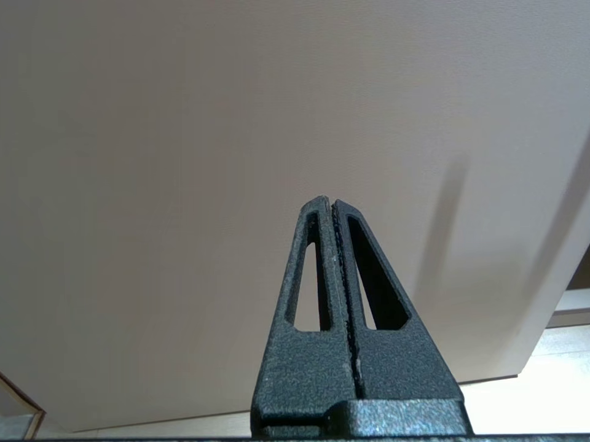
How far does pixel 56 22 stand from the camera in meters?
0.348

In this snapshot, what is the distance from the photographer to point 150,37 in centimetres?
36.1

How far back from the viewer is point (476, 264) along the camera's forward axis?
1.871ft

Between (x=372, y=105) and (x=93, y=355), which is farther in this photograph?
(x=93, y=355)

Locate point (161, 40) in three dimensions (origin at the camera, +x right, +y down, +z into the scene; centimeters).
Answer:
(-12.0, -16.3, 36.3)

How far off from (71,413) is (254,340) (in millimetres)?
408

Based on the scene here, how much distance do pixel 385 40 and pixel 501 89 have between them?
0.137m

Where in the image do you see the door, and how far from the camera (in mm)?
[145,153], 430 mm

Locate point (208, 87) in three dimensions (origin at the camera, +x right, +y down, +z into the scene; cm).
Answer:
(-8.5, -13.0, 39.3)

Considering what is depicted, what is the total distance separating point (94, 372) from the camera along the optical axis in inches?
26.31

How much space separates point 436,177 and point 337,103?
0.154 m

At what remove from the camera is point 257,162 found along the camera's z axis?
44.7cm

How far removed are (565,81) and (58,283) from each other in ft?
2.133

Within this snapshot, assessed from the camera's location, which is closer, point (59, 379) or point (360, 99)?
point (360, 99)

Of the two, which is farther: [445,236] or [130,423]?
[130,423]

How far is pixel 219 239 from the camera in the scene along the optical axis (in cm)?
50.9

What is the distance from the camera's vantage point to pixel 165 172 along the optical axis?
446 millimetres

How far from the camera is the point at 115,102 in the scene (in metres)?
0.394
